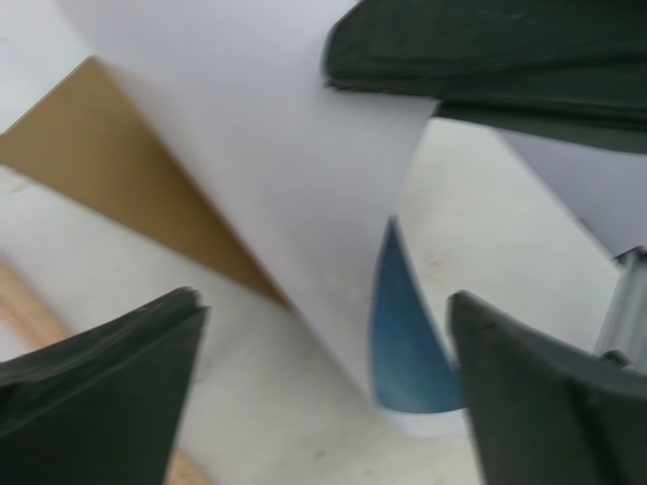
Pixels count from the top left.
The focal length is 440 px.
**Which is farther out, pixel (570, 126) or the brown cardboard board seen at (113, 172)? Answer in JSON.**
{"answer": "brown cardboard board seen at (113, 172)"}

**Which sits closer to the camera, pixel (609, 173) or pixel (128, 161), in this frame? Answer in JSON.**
{"answer": "pixel (128, 161)"}

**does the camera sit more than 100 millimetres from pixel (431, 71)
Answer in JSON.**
{"answer": false}

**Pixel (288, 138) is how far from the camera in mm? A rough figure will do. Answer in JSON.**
{"answer_mm": 117}

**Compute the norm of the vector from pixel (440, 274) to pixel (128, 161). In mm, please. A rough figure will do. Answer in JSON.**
{"answer_mm": 311}

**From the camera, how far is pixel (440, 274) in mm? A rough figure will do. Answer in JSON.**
{"answer_mm": 452}

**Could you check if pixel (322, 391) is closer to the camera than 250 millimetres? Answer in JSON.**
{"answer": false}

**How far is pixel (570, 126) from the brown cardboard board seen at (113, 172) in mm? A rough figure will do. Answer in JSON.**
{"answer_mm": 342}

